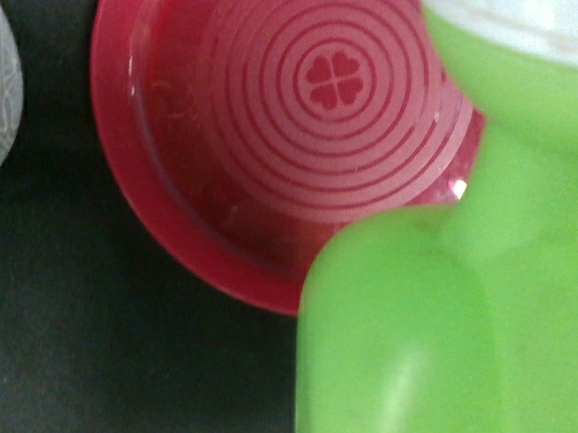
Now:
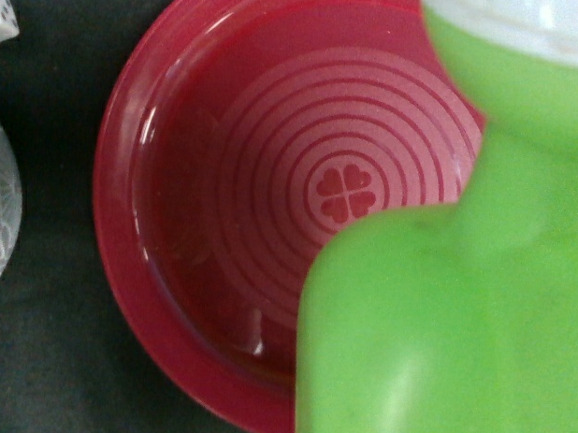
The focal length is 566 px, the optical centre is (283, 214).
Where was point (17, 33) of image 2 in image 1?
out of view
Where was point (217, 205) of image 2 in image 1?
[211, 93]
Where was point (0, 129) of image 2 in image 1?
[0, 9]
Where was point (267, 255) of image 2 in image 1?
[260, 142]
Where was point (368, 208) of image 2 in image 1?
[357, 94]
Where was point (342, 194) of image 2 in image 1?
[331, 81]
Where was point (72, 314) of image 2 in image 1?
[73, 204]
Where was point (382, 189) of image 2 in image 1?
[369, 76]
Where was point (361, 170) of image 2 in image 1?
[349, 57]
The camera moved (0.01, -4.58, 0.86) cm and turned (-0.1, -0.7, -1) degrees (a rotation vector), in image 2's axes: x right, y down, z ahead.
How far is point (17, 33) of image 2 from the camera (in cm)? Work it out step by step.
Match in image 1: out of view, so can't triangulate
Depth by eye ≈ 22.3 cm
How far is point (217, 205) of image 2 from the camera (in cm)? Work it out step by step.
Match in image 1: (211, 93)
Lens distortion: small
Corrected for the turn = (211, 93) rotated by (0.1, 0.7, 1) degrees = (220, 91)
Parallax in y = 91 - 205 = -114 px
Pixels from centre = 91 - 214 = -123 px
Depth = (focal length * move down - pixels from centre * move ahead) / parallax = (566 * (-4.58) - (-123) * 0.86) / (-114) = (-2592.28 - (-105.78)) / (-114) = -2486.5 / (-114) = 21.8 cm
